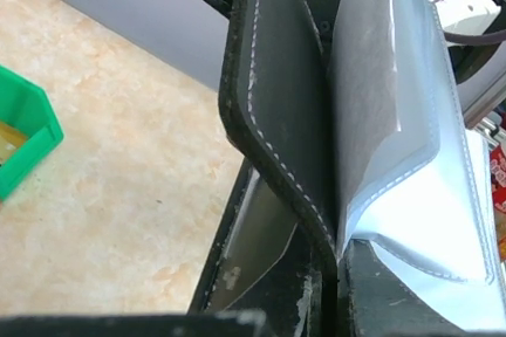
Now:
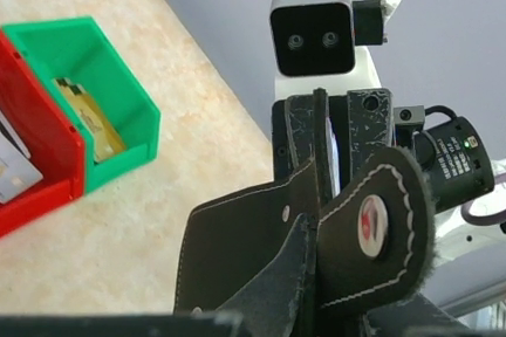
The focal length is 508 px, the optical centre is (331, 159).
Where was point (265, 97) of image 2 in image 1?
[162, 25]
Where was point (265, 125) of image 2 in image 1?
[174, 59]
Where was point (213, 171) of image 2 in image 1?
[135, 125]
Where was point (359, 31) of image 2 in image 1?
moved
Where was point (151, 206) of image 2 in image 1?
[82, 184]
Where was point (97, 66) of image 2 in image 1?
out of view
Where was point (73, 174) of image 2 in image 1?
out of view
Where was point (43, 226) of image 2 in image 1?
out of view
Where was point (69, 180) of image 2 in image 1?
out of view
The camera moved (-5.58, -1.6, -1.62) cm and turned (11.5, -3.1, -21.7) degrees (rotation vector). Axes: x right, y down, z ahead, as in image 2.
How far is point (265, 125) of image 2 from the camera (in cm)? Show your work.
Match in image 1: (174, 59)
Lens distortion: small
Without the rotation = (174, 59) rotated by (-11.5, 3.1, 21.7) degrees = (234, 117)
Parallax in x = 234 - 265 = -31 px
Pixels from centre = 234 - 331 = -97 px
Depth = (focal length · move right - pixels from centre · move ahead) / parallax = (508 · (-5.58) - (-97) · (-1.62)) / (-31) = (-2834.64 - 157.14) / (-31) = -2991.78 / (-31) = 96.5 cm
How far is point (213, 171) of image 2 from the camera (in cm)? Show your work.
Match in image 1: (135, 125)
Lens distortion: small
Without the rotation = (135, 125) rotated by (-11.5, 3.1, 21.7) degrees = (173, 161)
Parallax in x = 173 - 213 = -40 px
Pixels from centre = 173 - 331 = -158 px
Depth = (focal length · move right - pixels from centre · move ahead) / parallax = (508 · (-5.58) - (-158) · (-1.62)) / (-40) = (-2834.64 - 255.96) / (-40) = -3090.6 / (-40) = 77.3 cm
